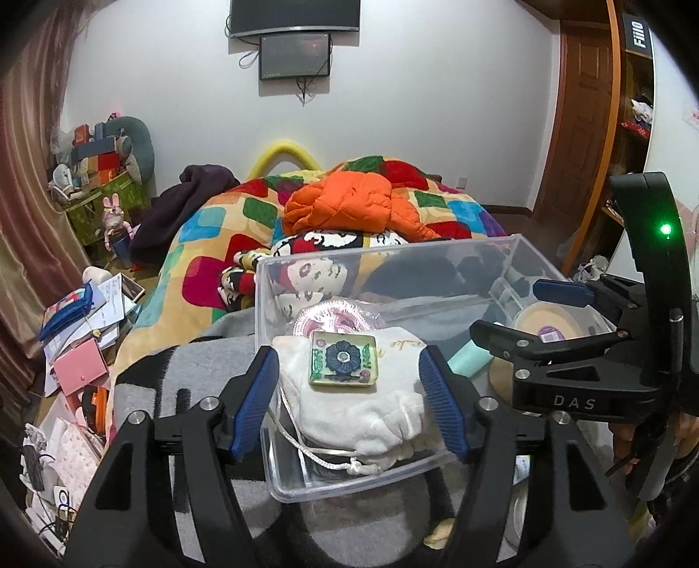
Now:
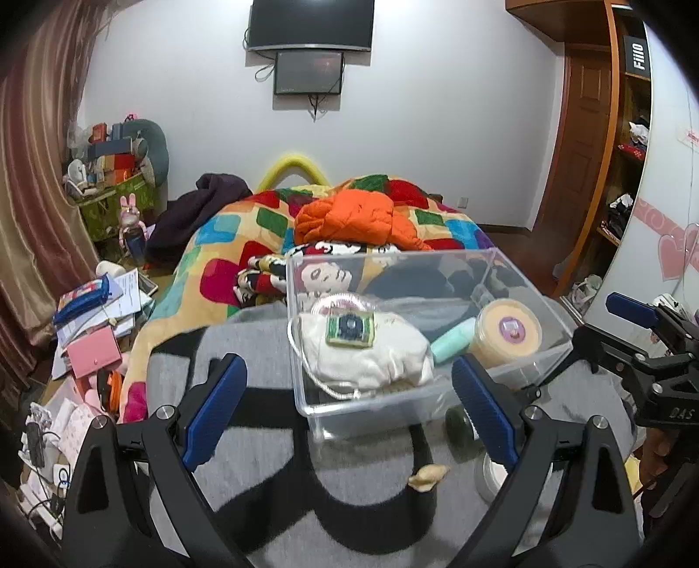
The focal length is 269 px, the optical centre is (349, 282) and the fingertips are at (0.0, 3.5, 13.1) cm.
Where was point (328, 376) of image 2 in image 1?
[313, 439]
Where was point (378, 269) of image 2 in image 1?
[378, 261]
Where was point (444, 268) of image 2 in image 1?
[452, 255]
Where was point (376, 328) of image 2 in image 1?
[379, 357]
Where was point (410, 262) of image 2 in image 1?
[415, 252]
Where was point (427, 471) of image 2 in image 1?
[446, 526]
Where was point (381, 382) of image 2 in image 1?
[390, 446]
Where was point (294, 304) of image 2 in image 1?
[263, 324]
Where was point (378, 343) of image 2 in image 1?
[383, 384]
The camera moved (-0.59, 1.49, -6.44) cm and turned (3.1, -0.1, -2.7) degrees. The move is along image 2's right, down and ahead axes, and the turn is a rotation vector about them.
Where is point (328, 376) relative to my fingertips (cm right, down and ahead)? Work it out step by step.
In image 1: (313, 439)
Lens distortion: too large to triangulate
Depth by eye ≈ 17.1 cm
Right of the camera ≈ -1.4 cm
Down from the camera ≈ 6.3 cm
From the fingertips = (right, down, depth) − fingertips = (-1.4, 6.3, 17.1) − (0.0, 3.5, 13.1) = (-1.4, 2.8, 4.0) cm
Would closing now pinch that exact spot? no
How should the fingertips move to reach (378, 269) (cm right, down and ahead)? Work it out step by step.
In image 1: (378, 261)
Lens distortion: small
Corrected for the turn = (378, 261) rotated by (-3.1, 0.1, 2.7) degrees = (379, 277)
Parallax in y = 277 − 269 = 8 px, too small to triangulate
Depth by eye ≈ 28.3 cm
Right of the camera = (x − centre x) × depth / focal length = (378 − 349) × 28.3 / 269 = 3.1 cm
Down from the camera = (y − centre y) × depth / focal length = (269 − 282) × 28.3 / 269 = -1.4 cm
From the fingertips = (right, down, depth) − fingertips = (3.1, -1.4, 28.3) − (0.0, 3.5, 13.1) = (3.1, -4.9, 15.2) cm
Would closing now pinch that exact spot? no
